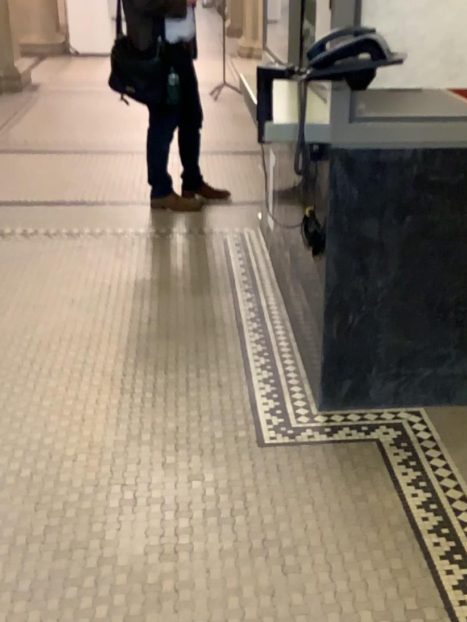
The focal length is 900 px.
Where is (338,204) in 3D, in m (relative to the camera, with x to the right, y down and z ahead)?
(0.34, -0.34, 2.90)

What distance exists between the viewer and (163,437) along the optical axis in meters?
2.97

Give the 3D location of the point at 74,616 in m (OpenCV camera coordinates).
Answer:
(-0.38, 0.73, 2.14)

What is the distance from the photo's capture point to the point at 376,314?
3013 millimetres

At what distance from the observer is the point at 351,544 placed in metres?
2.40

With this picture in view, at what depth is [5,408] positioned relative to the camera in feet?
10.4

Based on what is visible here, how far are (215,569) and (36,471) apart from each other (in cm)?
75

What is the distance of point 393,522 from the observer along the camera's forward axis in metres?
2.49

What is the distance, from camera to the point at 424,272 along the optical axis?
298 cm

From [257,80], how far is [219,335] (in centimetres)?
128

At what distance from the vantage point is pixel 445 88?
2796mm

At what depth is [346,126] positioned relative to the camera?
9.09 ft

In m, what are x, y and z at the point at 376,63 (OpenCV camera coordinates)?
(0.39, -0.68, 2.50)

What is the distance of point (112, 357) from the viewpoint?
360 centimetres
